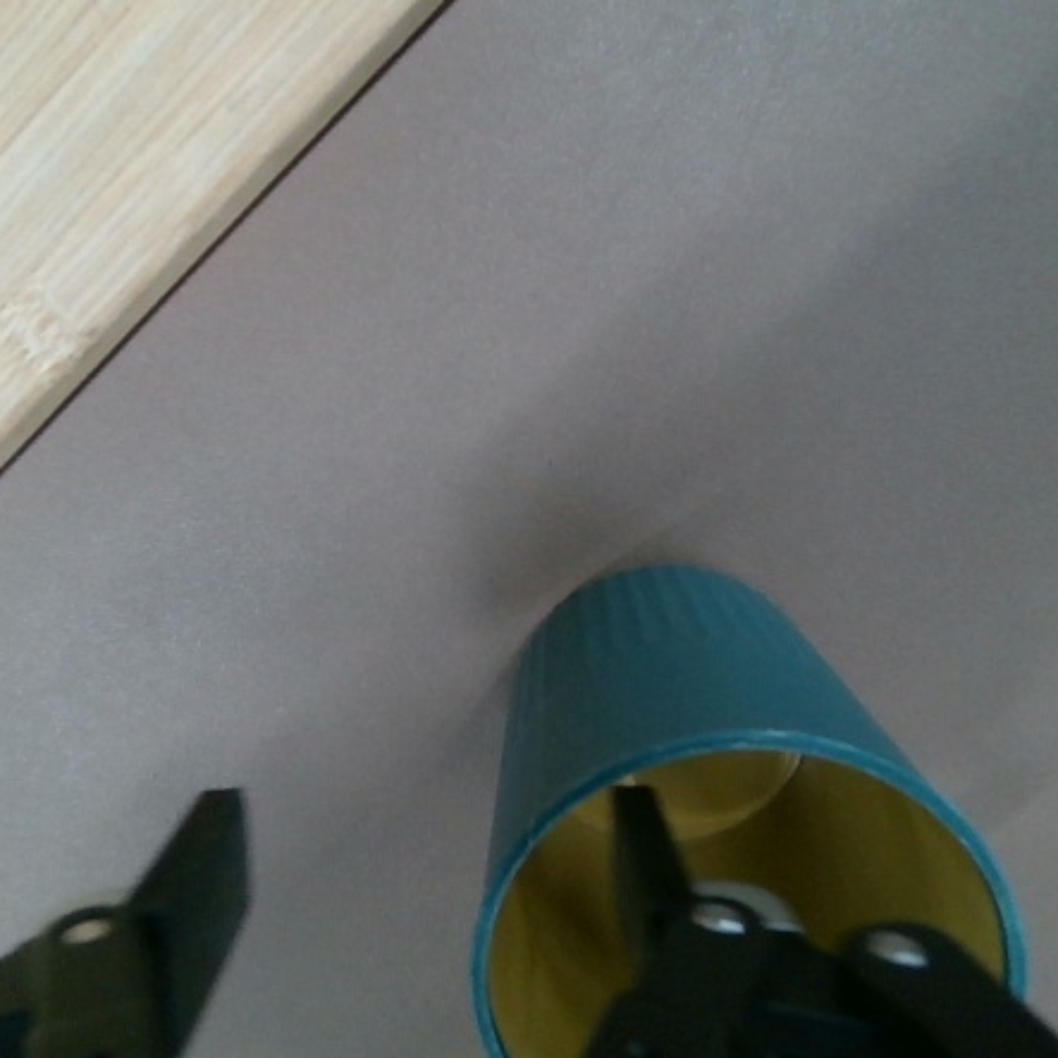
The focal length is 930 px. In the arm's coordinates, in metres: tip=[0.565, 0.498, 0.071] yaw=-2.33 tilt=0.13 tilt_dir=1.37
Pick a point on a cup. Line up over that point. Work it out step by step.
Cup: pixel (674, 700)
Where the gripper would land: (473, 676)
Error right in the image ≈ 0.042 m
Error up in the image ≈ 0.028 m, ignoring height (the point only appears below the landing spot because of the viewpoint)
Image right, in the arm's axes = (cos(yaw), sin(yaw)) = (cos(-2.33), sin(-2.33)) = (-0.688, -0.725)
Image up, in the arm's axes = (-sin(yaw), cos(yaw)) = (0.725, -0.688)
Move = error right × image right + error up × image up = 0.042 × (-0.688, -0.725) + 0.028 × (0.725, -0.688) = (-0.009, -0.050) m
Target = tip + move = (0.565, 0.498) + (-0.009, -0.050) = (0.556, 0.448) m
Distance to move = √((-0.009)² + (-0.050)²) = 0.051 m
Already lined up (within 0.02 m)? 0.051 ≥ 0.02, so no
